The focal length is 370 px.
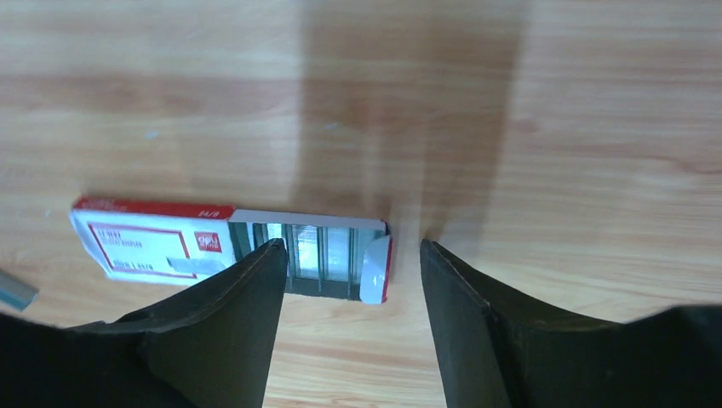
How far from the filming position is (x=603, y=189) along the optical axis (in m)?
0.13

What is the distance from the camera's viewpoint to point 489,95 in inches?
4.45

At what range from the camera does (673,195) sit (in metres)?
0.12

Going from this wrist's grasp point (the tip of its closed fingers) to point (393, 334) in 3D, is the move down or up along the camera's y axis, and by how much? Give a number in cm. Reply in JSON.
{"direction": "down", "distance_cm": 4.9}

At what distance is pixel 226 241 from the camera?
152 millimetres

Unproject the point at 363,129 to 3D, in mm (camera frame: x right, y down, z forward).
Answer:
(2, -25, 124)

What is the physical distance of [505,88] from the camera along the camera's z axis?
111 millimetres

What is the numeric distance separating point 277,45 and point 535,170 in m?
0.10

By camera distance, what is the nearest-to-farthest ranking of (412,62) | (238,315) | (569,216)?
(238,315) < (412,62) < (569,216)

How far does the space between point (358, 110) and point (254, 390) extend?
0.295 ft

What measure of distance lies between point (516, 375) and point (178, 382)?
0.190ft

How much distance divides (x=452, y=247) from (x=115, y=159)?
0.456ft

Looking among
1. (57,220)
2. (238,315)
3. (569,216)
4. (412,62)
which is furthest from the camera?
(57,220)

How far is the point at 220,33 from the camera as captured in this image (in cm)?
11.2

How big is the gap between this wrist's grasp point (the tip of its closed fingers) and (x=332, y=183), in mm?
28

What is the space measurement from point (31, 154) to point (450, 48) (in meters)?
0.17

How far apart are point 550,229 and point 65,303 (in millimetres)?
249

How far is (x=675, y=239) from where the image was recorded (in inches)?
5.29

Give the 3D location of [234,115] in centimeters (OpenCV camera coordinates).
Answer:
(-4.3, -3.0, 12.7)

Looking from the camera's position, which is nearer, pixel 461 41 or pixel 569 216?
pixel 461 41

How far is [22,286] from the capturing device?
0.20 m

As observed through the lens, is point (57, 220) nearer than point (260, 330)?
No

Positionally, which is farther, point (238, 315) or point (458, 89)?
point (458, 89)

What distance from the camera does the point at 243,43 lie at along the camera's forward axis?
11.3cm

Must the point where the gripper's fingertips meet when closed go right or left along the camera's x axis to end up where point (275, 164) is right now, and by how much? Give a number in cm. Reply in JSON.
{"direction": "left", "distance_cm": 2.5}

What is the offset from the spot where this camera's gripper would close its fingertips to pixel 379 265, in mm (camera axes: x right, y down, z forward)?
(15, 8, 1)

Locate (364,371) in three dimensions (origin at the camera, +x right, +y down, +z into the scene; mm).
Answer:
(4, 97, 207)
